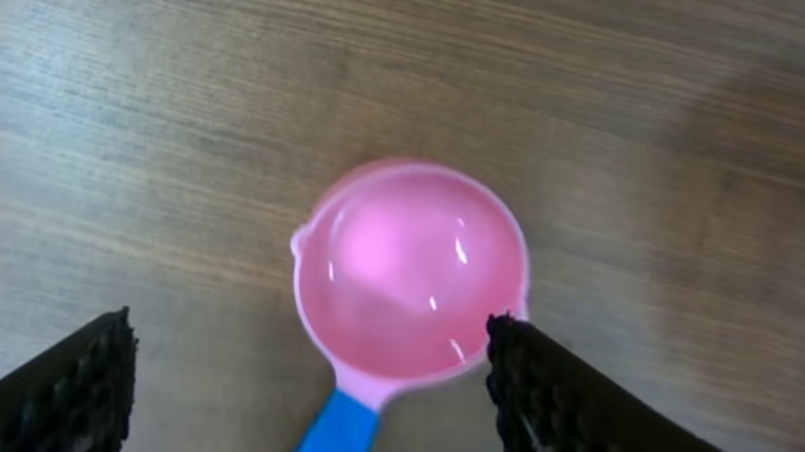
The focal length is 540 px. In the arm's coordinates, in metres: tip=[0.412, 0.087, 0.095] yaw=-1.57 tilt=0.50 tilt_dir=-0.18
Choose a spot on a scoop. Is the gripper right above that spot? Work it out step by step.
Scoop: pixel (409, 271)
Going straight down, the gripper lands at: (297, 272)
Offset right in the image: about 0.043 m
Offset up in the image: about -0.006 m
Image right, in the arm's axes = (cos(yaw), sin(yaw)) = (cos(-1.57), sin(-1.57)) = (0.001, -1.000)
Image up, in the arm's axes = (-sin(yaw), cos(yaw)) = (1.000, 0.001)
Move = offset right * image right + offset up * image up = 0.043 * (0.001, -1.000) + (-0.006) * (1.000, 0.001) = (-0.006, -0.043) m
New position = tip + move = (0.412, 0.087) + (-0.006, -0.043) = (0.406, 0.044) m
Length of the move = sqrt((-0.006)^2 + (-0.043)^2) = 0.043 m
Lined up (within 0.02 m)? 0.043 >= 0.02, so no
